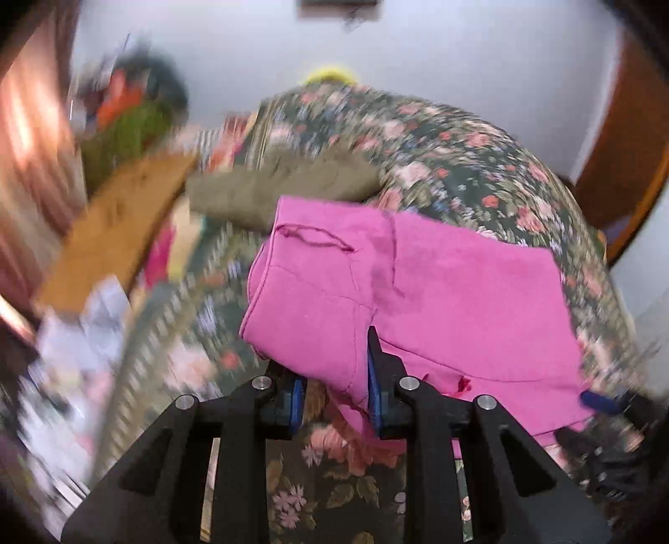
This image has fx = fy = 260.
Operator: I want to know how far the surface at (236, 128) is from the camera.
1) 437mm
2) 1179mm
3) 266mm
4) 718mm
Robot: 4) 718mm
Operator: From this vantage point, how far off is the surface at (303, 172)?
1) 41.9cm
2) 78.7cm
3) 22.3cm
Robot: 1) 41.9cm
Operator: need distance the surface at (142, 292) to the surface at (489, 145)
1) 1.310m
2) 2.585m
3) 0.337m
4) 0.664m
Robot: 4) 0.664m
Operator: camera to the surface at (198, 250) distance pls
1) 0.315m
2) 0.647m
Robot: 1) 0.315m
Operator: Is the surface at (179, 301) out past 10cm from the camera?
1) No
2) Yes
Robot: 2) Yes
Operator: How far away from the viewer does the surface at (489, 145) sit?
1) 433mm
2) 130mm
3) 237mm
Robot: 1) 433mm
